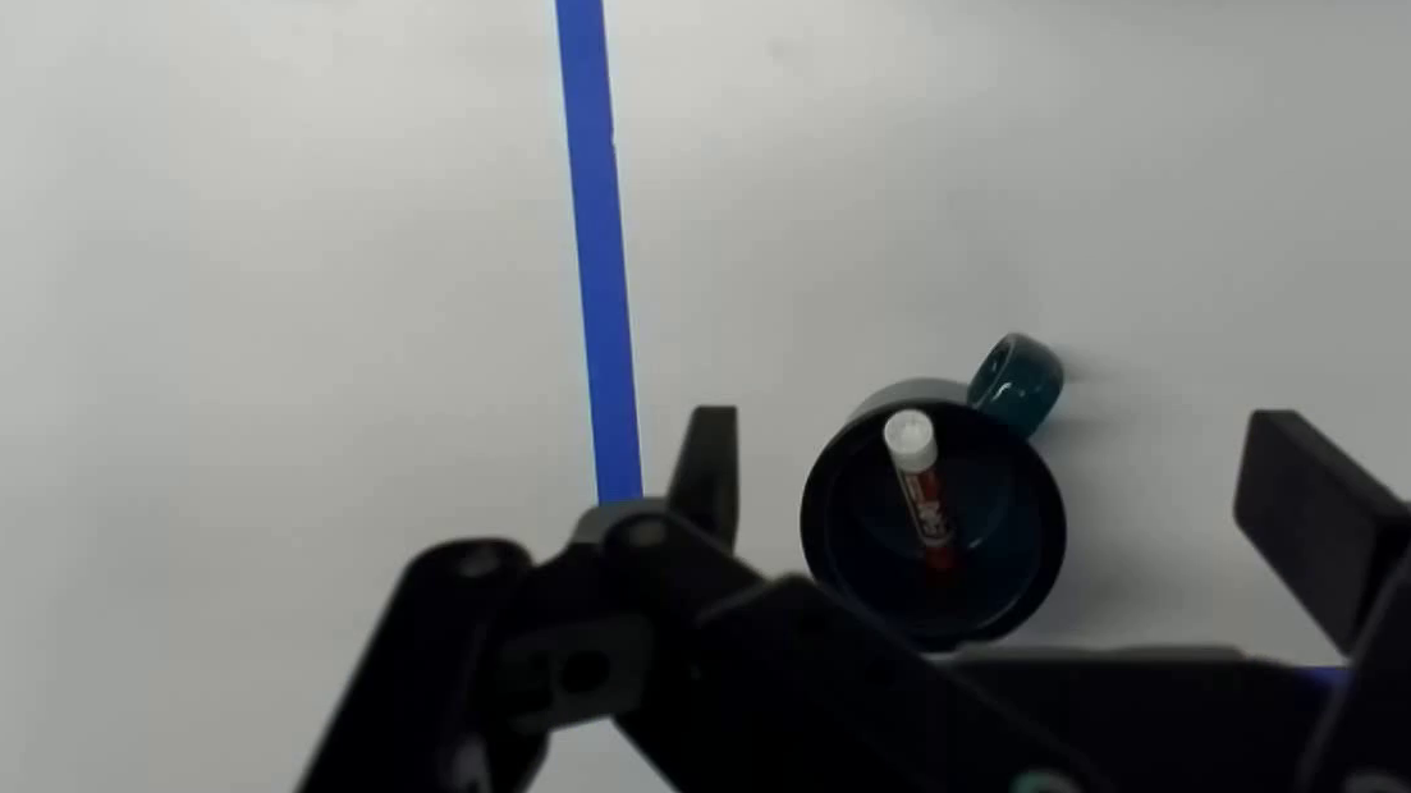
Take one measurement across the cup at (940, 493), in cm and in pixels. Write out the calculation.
Real span ≈ 9.9 cm
Endpoints: (803, 496), (1057, 491)
Span in the image = sqrt((1057 - 803)^2 + (496 - 491)^2) = 254 px
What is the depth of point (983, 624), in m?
0.377
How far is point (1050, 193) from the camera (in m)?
0.435
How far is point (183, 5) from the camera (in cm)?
47.6
